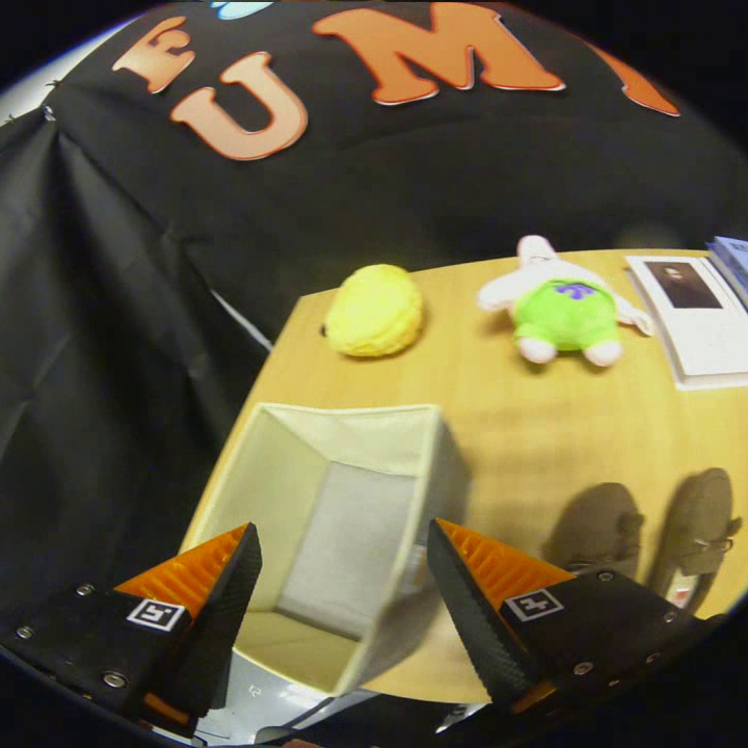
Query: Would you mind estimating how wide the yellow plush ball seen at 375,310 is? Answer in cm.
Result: I'd put it at 14.8 cm.
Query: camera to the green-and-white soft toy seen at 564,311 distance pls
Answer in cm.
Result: 30.2 cm, roughly.
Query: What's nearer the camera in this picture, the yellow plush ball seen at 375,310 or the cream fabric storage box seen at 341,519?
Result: Closer: the cream fabric storage box
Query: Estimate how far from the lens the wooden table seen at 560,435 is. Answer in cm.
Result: Roughly 31.7 cm from the viewpoint.
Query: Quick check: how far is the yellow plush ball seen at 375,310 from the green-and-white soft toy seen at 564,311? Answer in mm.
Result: Somewhere around 253 mm.
